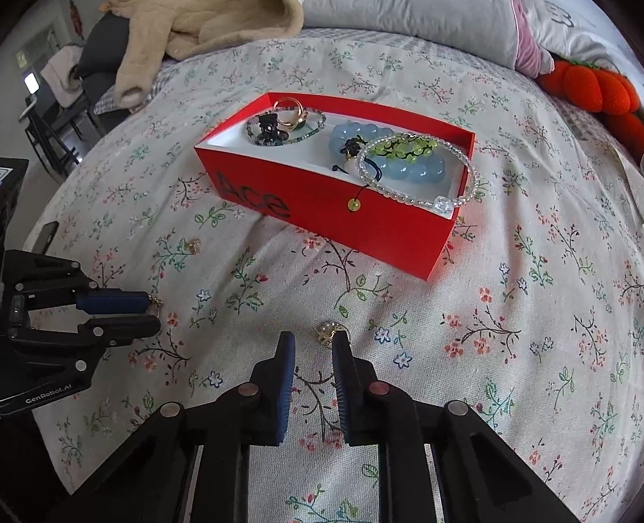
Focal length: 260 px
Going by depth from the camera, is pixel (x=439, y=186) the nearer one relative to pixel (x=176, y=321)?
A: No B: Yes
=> B
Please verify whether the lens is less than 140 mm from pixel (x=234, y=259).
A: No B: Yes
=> A
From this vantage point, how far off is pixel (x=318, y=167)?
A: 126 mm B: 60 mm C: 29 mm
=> A
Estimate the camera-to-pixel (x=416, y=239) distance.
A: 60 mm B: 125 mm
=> B
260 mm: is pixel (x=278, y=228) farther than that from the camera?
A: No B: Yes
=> A
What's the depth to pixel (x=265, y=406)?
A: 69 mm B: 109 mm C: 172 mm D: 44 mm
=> A
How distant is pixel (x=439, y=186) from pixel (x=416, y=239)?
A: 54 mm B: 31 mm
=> B
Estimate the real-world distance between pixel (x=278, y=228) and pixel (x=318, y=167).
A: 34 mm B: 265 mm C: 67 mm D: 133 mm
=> C
